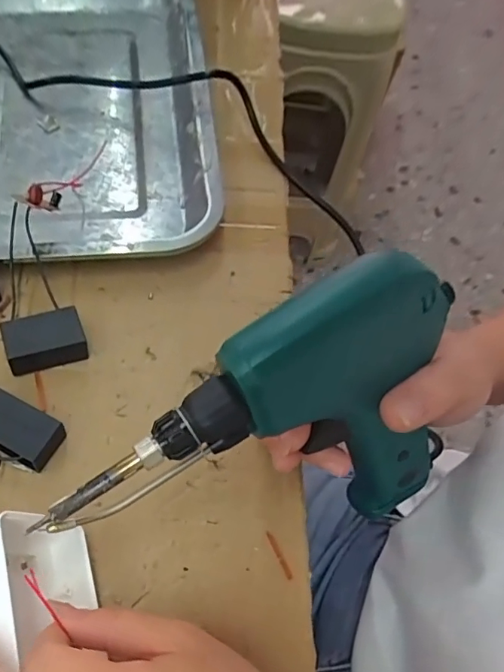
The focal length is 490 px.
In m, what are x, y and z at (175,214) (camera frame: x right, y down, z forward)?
(-0.059, -0.077, 0.388)

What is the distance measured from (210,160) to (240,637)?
0.313m

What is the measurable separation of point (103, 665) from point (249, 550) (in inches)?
4.66

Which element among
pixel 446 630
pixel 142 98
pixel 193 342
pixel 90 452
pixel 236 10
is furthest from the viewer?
pixel 236 10

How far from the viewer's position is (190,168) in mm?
401

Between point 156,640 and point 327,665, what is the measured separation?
0.198 meters

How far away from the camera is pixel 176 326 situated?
33.1 centimetres

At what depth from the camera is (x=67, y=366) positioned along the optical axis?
0.976 ft

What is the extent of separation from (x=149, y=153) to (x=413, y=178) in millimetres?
1603

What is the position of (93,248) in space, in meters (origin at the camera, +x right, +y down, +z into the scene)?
(-0.103, -0.051, 0.330)

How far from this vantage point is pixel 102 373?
29.9 cm

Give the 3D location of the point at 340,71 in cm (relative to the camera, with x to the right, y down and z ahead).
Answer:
(13.9, -48.0, 127.5)

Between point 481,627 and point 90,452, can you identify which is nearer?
point 481,627

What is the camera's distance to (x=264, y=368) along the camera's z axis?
192 millimetres

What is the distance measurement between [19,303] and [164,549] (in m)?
0.189

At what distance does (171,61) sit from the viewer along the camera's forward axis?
0.484 metres

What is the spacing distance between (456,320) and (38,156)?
137.4 centimetres

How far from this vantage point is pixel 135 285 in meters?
0.344

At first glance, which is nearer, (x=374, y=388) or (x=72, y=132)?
(x=374, y=388)

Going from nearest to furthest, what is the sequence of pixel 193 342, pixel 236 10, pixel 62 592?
pixel 62 592 → pixel 193 342 → pixel 236 10

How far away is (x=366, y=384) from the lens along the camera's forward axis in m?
0.232

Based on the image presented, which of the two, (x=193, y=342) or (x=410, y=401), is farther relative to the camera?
(x=193, y=342)

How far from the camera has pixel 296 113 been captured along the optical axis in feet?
5.686
